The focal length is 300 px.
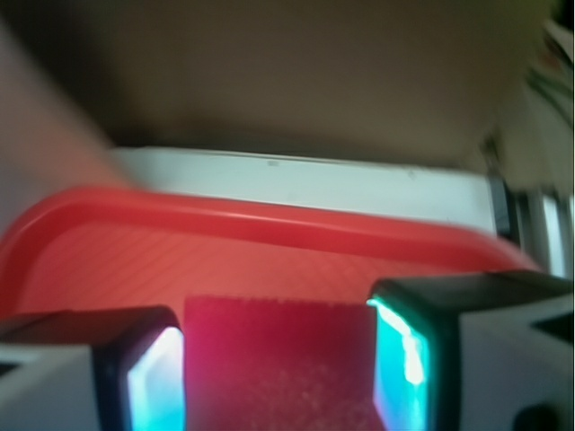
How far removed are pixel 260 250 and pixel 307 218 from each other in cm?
3.3

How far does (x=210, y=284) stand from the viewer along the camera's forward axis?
164 mm

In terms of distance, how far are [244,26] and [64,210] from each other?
0.148 m

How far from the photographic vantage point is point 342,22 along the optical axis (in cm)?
12.3

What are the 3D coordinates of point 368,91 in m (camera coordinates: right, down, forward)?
(0.049, -0.066, 0.150)

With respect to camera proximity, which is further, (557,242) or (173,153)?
(173,153)

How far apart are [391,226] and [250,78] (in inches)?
4.22

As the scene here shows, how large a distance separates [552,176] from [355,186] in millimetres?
117

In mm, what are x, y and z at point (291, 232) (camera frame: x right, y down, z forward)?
(10, 7, 159)

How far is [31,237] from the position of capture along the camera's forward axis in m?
0.170

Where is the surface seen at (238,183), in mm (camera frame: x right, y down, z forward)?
(-23, -24, 193)

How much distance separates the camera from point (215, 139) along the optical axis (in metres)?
0.201

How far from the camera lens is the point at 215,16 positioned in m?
0.131

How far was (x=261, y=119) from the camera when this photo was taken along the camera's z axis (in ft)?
0.592

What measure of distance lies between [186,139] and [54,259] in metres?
0.114

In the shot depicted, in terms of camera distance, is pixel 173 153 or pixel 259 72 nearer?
pixel 259 72

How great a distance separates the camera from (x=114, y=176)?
18.0 cm

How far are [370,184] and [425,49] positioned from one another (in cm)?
8.0

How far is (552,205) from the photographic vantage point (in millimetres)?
157

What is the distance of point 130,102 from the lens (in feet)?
0.609
